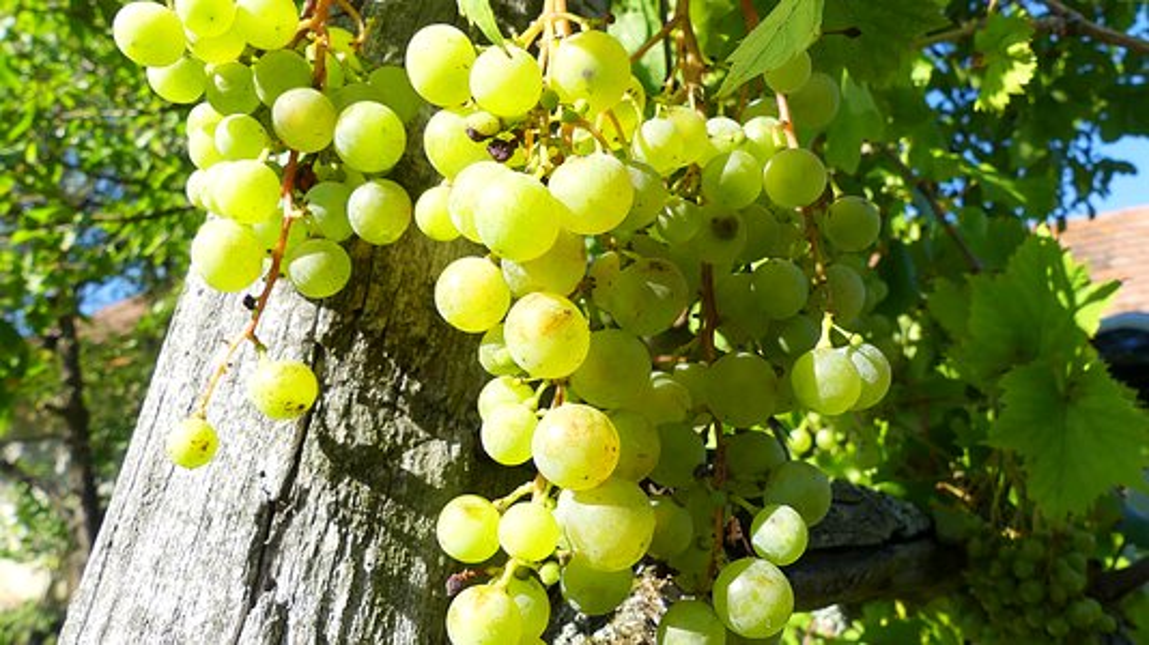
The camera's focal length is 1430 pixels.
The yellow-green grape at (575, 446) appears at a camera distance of 25.3 centimetres.
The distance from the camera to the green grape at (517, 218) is 25.3 centimetres.
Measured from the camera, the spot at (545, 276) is 26.9 centimetres away.
